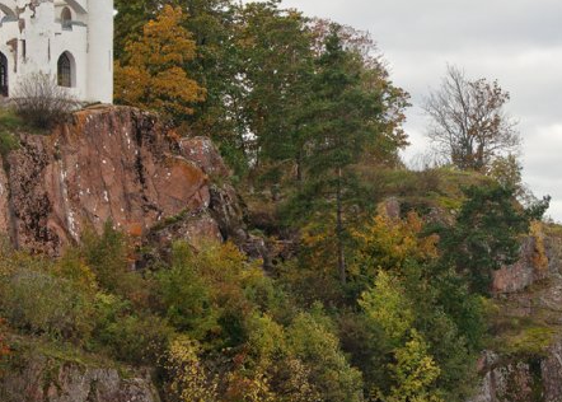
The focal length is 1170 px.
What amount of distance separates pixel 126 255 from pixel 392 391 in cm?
1604

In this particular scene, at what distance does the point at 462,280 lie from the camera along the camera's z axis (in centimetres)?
6844

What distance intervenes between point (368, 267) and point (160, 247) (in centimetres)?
1246

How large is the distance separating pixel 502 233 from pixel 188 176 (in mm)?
19014

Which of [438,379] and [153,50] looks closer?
[438,379]

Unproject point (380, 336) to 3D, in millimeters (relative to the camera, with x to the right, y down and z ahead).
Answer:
(5419, 7342, 63636)

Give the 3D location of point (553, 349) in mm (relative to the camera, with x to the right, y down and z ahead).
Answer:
(15971, 8708, 67996)

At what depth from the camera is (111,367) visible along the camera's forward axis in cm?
5412

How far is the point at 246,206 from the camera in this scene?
76.4 meters

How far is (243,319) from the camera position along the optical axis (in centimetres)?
5977

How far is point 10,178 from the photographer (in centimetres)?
6274

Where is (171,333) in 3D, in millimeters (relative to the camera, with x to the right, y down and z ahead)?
(-5245, 6375, 57354)

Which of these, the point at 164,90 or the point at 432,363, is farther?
the point at 164,90

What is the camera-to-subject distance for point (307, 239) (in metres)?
71.7

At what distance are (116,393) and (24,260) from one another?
8.50m

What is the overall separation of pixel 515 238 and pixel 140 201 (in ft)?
75.3

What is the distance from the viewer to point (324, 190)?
6957cm

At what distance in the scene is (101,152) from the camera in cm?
6741

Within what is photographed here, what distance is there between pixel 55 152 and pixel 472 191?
79.9ft

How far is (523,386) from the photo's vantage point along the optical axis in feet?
219

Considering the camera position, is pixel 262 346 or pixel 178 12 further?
pixel 178 12
